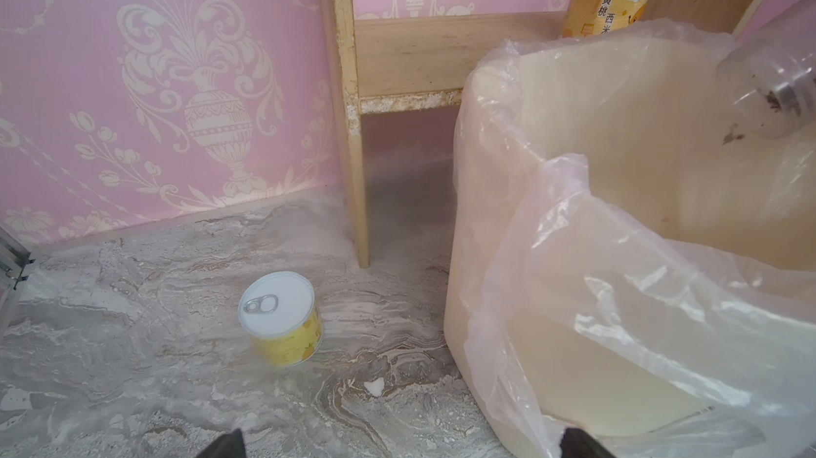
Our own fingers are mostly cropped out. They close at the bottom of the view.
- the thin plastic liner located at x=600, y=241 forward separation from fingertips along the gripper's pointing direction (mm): 42
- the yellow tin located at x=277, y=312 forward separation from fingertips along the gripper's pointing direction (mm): 209
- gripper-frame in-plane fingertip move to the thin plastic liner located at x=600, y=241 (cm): right 7, then up 4
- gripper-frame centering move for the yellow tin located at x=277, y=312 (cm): left 12, then down 10
